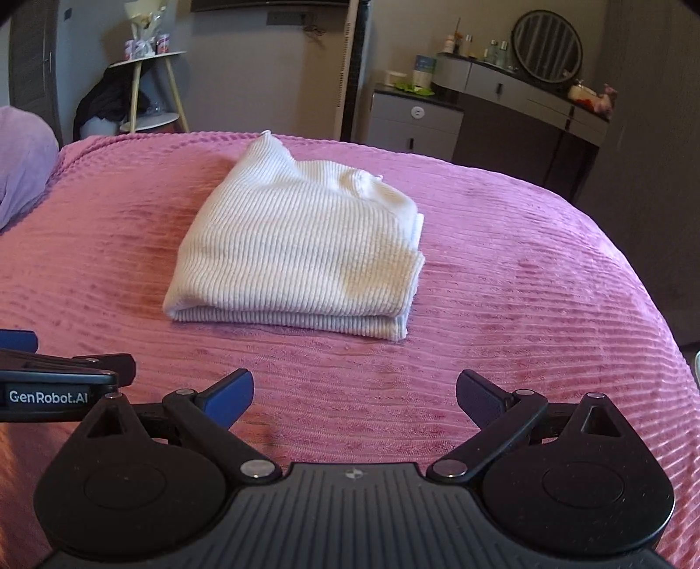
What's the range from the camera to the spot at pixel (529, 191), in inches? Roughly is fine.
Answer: 21
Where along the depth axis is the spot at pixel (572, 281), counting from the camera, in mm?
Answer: 345
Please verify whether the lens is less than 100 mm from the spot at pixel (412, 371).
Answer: no
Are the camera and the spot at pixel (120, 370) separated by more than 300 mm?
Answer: no
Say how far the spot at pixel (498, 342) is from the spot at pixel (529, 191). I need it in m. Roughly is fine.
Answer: 0.42
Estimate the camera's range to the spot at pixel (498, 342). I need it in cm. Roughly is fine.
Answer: 26
